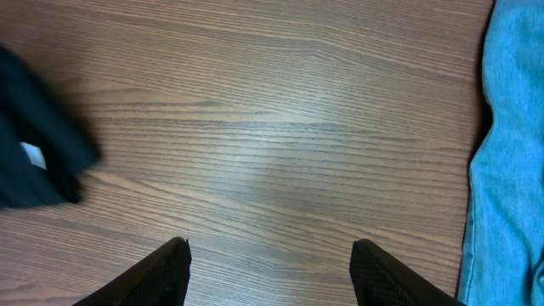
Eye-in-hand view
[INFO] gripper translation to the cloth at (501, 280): Right: 11.1 in / down: 8.2 in / forward: 6.6 in
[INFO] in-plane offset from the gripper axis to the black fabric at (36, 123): Left: 10.4 in / down: 1.1 in
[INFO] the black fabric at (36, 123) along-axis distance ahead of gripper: 8.7 in
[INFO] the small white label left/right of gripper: Left
